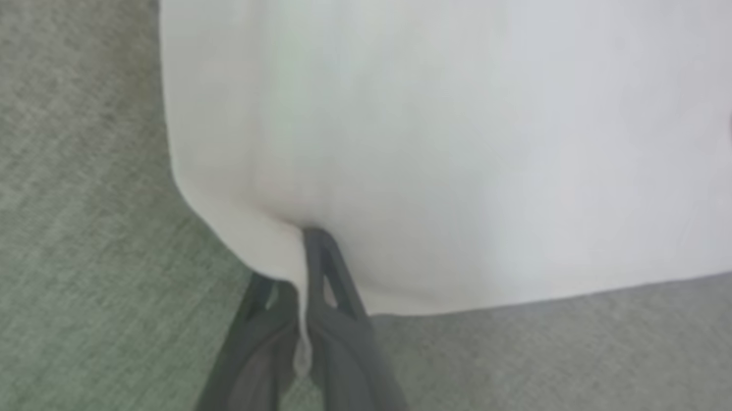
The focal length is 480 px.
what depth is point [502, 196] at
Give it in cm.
10.1 centimetres or so.
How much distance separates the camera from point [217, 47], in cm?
8.1 centimetres from the camera.
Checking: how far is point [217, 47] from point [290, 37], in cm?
Roughly 1.3 centimetres in a straight line.
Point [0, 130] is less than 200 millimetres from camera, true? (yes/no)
yes
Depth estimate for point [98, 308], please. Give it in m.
Roughly 0.085 metres.
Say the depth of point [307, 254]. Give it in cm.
The camera is 9.0 centimetres from point [307, 254].
